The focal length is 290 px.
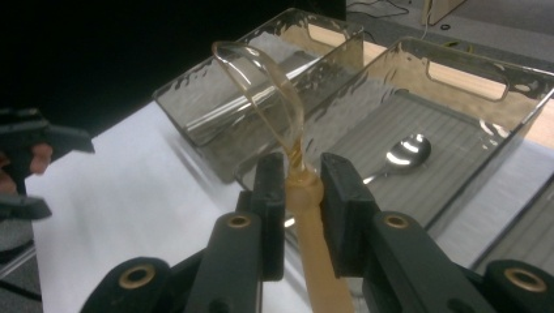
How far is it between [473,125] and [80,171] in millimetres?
543

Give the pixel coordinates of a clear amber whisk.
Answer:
(260, 85)

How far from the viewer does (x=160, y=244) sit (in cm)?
32.2

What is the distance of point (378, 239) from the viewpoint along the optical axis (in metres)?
0.066

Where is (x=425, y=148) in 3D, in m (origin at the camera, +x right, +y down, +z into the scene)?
(0.152, -0.009, 0.289)

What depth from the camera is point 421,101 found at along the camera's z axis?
36.1cm

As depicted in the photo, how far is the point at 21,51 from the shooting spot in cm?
52.8

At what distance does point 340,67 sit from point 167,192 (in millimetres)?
278

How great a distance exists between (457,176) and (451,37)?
4.947ft

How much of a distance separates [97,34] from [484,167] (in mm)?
660

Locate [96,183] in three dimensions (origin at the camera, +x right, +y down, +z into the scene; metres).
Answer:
(-0.263, 0.039, 0.412)

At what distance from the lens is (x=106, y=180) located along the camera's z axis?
0.411 metres

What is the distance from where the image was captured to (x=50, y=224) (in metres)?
0.382

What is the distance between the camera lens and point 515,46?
1.304 m

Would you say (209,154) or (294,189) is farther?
(209,154)

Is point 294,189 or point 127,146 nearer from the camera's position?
point 294,189

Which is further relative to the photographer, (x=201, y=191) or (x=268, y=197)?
(x=201, y=191)

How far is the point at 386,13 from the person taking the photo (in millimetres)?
1743
